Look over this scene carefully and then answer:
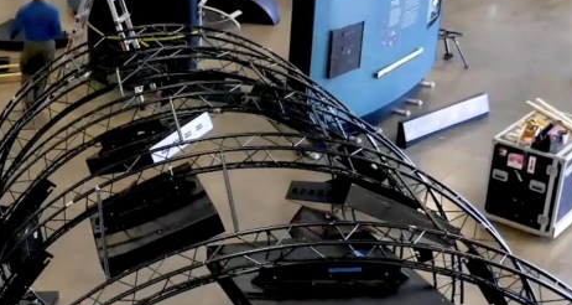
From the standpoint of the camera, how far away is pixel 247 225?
9704 millimetres

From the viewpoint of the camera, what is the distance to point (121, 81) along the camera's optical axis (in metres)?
6.94

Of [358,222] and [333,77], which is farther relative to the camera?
[333,77]

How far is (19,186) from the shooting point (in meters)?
9.83

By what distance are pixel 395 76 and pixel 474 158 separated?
1465 mm

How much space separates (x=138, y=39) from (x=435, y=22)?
578 centimetres

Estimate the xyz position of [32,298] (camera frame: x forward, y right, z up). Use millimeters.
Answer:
(7613, -1950, -1123)

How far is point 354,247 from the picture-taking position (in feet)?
20.9

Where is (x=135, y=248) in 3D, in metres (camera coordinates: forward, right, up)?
(5.88, -0.89, -0.57)

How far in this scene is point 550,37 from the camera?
15.3m

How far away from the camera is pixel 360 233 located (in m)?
6.58

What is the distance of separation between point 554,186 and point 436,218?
349 cm

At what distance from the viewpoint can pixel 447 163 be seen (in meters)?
11.2

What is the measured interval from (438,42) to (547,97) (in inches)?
90.5

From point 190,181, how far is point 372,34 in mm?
5316

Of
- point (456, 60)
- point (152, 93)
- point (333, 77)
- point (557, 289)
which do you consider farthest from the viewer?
point (456, 60)

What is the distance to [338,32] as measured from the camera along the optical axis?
1078 cm

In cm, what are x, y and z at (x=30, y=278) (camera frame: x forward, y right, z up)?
(609, -158, -78)

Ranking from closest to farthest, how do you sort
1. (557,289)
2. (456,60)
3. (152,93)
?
(557,289) → (152,93) → (456,60)

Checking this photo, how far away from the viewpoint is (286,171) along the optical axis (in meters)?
10.8

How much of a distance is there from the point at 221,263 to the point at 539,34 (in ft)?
35.7

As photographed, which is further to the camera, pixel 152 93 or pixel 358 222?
pixel 152 93
